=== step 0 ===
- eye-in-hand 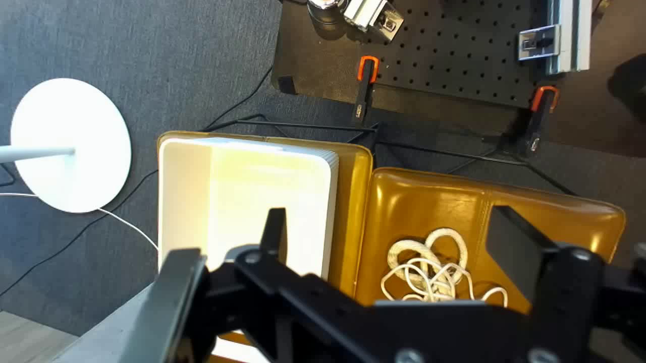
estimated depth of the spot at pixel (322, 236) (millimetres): 569
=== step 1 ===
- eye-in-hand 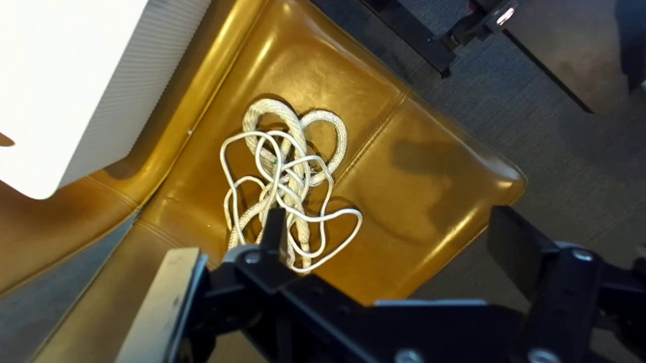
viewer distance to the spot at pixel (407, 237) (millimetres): 585
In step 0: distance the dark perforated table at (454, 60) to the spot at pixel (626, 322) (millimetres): 525
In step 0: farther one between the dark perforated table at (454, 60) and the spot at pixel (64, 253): spot at pixel (64, 253)
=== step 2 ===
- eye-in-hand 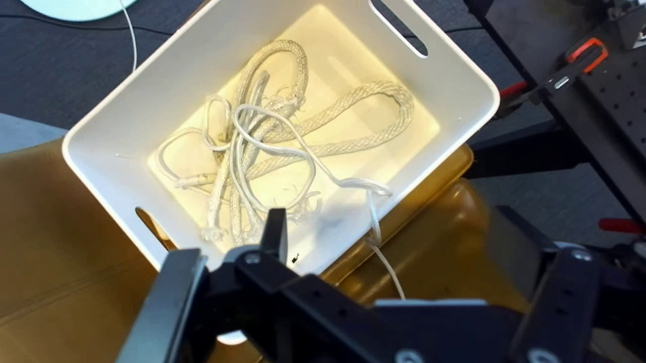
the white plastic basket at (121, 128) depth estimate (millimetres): 447
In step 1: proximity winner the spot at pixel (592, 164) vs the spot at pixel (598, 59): spot at pixel (598, 59)
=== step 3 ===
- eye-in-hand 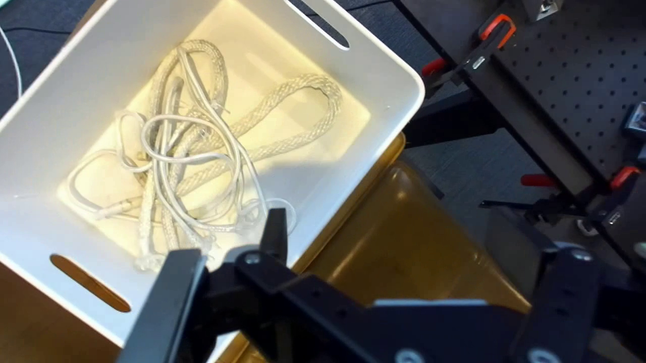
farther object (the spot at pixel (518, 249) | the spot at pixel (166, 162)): spot at pixel (166, 162)
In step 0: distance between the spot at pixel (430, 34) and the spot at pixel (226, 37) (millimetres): 1103
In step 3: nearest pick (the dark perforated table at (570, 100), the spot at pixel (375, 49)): spot at pixel (375, 49)
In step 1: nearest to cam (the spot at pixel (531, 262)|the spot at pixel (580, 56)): spot at pixel (531, 262)
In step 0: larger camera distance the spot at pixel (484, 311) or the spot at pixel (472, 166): spot at pixel (472, 166)
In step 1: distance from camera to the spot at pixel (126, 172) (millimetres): 559
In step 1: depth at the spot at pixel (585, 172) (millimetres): 1135
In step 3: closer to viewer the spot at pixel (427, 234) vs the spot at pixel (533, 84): spot at pixel (533, 84)
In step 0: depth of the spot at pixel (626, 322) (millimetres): 114
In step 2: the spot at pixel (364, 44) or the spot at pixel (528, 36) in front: spot at pixel (528, 36)
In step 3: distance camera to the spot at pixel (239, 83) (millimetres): 507
